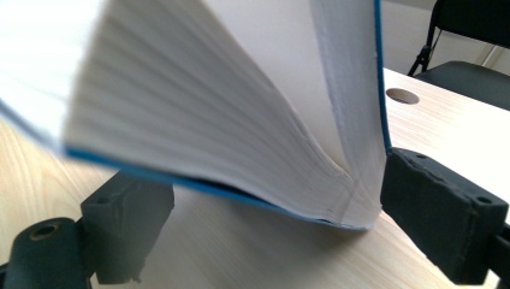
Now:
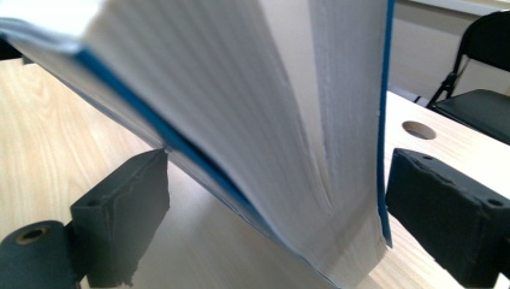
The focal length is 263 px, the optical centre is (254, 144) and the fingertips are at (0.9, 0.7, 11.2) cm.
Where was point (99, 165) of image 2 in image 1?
[86, 172]
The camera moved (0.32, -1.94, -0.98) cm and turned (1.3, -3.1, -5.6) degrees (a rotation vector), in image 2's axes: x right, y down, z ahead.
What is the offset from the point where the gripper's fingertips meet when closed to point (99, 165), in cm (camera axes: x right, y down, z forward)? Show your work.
Match in image 1: (86, 172)
Lens distortion: small
Without the rotation = (86, 172) rotated by (-1.3, 3.1, 5.6) degrees = (103, 162)
Shift in x = 103 − 99 = 4 px, too small to triangulate
Estimated depth ≈ 29.1 cm
Right of the camera ≈ -17.4 cm
Down from the camera ≈ 2.4 cm
From the fingertips = (right, down, depth) − fingertips = (-17.4, 2.4, 29.1) − (0.9, 0.7, 11.2) = (-18.3, 1.7, 17.9) cm
Between the fingers? no
